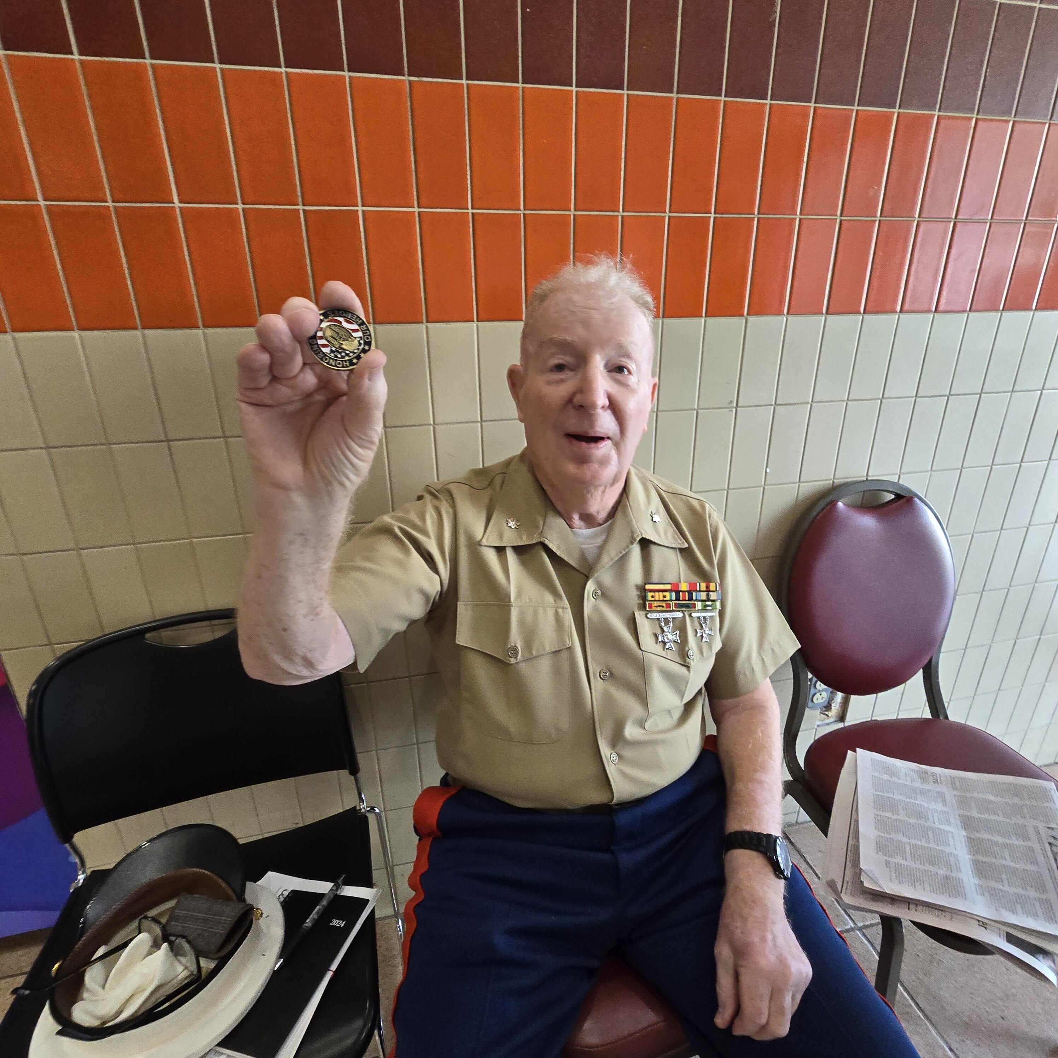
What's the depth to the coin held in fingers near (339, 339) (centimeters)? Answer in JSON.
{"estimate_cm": 51.9}

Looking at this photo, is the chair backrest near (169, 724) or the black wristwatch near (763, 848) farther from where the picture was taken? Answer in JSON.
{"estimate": "chair backrest"}

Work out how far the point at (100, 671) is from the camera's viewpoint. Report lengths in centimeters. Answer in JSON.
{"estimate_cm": 82.9}

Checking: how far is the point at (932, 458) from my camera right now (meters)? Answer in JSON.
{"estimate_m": 1.129}

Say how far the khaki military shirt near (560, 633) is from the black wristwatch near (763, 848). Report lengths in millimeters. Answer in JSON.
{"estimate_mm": 307}

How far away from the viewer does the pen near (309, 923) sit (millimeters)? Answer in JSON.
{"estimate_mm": 731}

